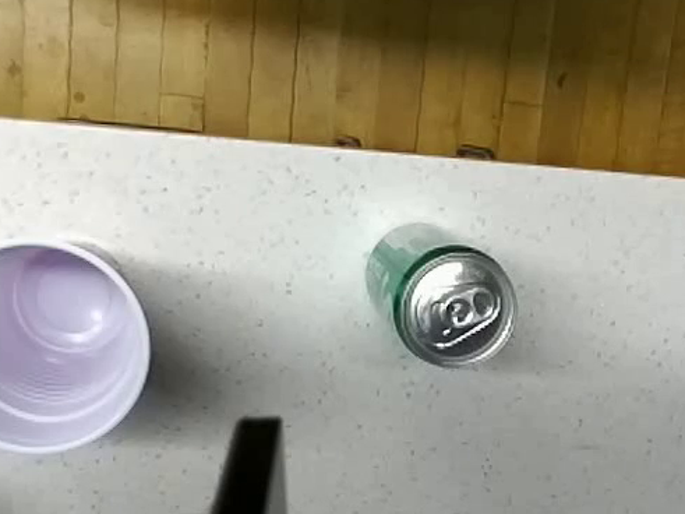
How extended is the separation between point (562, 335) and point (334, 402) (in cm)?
13.5

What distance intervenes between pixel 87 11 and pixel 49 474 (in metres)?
0.958

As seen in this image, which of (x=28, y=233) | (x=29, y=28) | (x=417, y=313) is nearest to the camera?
(x=417, y=313)

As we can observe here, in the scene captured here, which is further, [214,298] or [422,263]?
[214,298]

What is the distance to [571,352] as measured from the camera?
1.901ft

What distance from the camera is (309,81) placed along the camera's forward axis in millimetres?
1440

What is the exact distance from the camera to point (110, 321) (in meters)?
0.521

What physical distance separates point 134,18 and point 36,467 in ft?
3.128

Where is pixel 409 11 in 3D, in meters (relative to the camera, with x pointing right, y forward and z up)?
(0.093, 1.446, 0.335)

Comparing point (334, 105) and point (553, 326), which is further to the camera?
point (334, 105)

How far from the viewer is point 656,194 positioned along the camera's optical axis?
57.4 centimetres

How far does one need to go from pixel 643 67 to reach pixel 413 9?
35.1cm

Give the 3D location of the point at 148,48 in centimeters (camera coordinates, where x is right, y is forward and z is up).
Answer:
(-25.8, 140.4, 27.6)

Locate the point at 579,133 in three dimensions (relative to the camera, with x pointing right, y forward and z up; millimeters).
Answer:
(346, 1507, 178)

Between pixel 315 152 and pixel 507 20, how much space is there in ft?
3.264

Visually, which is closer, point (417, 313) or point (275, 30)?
point (417, 313)

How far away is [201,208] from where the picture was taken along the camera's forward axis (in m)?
0.539

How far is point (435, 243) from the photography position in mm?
491

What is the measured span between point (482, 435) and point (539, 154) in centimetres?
97.5

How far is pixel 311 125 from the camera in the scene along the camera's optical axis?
57.12 inches

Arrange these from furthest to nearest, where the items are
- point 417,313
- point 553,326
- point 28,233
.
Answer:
1. point 553,326
2. point 28,233
3. point 417,313

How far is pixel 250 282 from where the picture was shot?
548 mm

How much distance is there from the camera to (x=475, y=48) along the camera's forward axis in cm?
146.7
